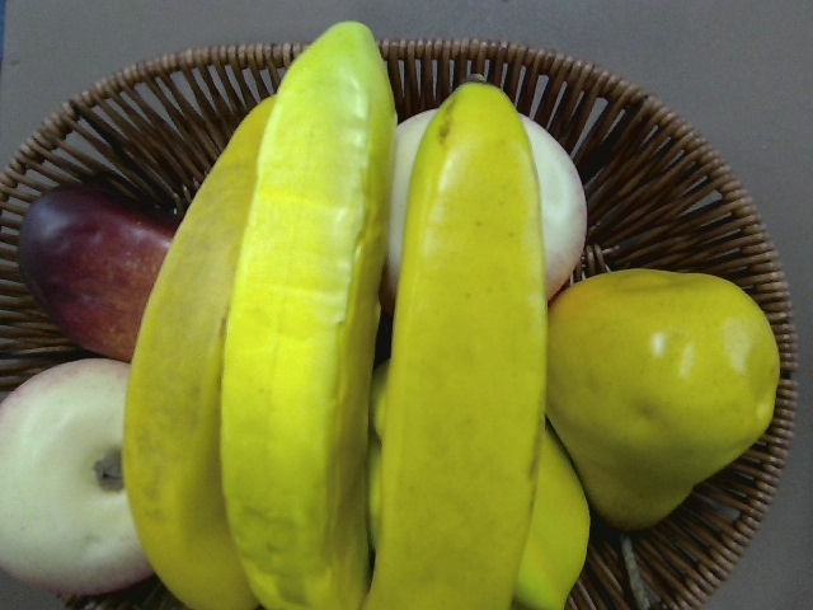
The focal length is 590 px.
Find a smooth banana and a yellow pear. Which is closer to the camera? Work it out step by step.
Smooth banana: pixel (470, 357), depth: about 13.4 cm
Yellow pear: pixel (661, 383), depth: about 16.0 cm
Compare the depths: 13.4 < 16.0
Closer to the camera: smooth banana
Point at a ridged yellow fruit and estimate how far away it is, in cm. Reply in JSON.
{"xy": [306, 319], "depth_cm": 14.4}
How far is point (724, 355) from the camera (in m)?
0.16
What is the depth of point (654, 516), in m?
0.19
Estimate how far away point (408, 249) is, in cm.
13.9
